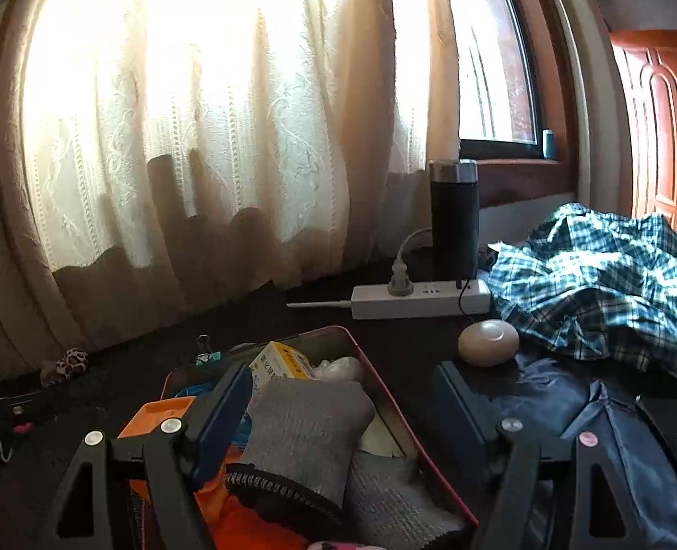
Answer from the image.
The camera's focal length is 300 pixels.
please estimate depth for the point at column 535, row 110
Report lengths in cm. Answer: 77.3 cm
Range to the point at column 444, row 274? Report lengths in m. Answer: 0.401 m
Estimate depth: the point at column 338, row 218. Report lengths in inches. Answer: 16.7 in
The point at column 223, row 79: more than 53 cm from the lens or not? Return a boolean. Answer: False
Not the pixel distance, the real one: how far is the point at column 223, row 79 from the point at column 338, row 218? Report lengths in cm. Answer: 26.8 cm
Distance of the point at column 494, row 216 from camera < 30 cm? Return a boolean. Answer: False
